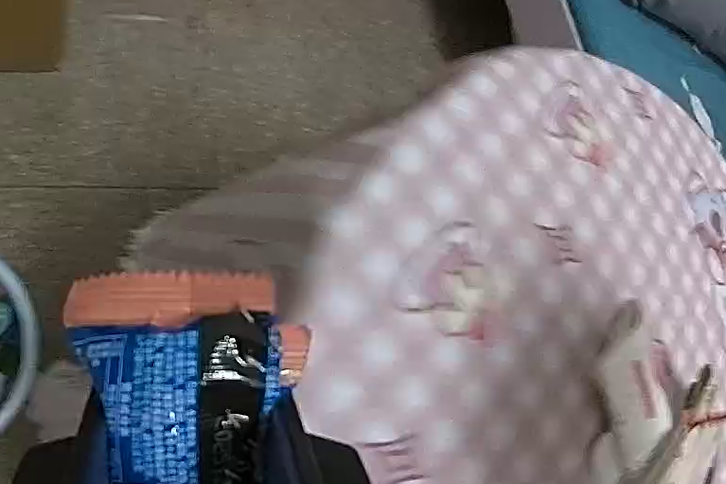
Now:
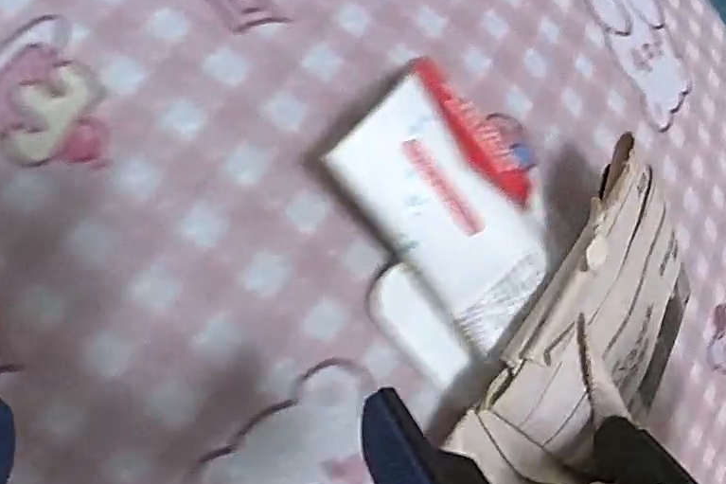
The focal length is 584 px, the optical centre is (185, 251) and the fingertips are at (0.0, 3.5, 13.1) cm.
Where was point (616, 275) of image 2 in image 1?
[689, 457]
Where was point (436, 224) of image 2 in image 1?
[635, 411]
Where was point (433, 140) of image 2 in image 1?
[646, 361]
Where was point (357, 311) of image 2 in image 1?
[583, 458]
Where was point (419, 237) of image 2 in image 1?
[627, 418]
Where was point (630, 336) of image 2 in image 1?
out of view
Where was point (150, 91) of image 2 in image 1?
[515, 298]
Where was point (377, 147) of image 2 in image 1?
[622, 362]
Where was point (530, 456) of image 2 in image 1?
out of view
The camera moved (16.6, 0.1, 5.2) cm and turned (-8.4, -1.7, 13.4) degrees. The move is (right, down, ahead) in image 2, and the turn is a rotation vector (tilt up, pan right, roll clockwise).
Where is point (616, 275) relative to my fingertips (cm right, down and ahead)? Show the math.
Match in image 1: (689, 457)
Lens distortion: too large to triangulate
Depth: about 17.2 cm
Right of the camera: about 15.9 cm
Down from the camera: about 0.9 cm
Offset = (right, down, depth) - fingertips = (15.9, 0.9, 17.2) - (0.0, 3.5, 13.1) = (15.9, -2.6, 4.1) cm
Between the fingers? no
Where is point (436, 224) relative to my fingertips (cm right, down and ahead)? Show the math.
Match in image 1: (635, 411)
Lens distortion: too large to triangulate
Depth: about 16.6 cm
Right of the camera: about 7.6 cm
Down from the camera: about -0.8 cm
Offset = (right, down, depth) - fingertips = (7.6, -0.8, 16.6) - (0.0, 3.5, 13.1) = (7.6, -4.3, 3.5) cm
Between the fingers? no
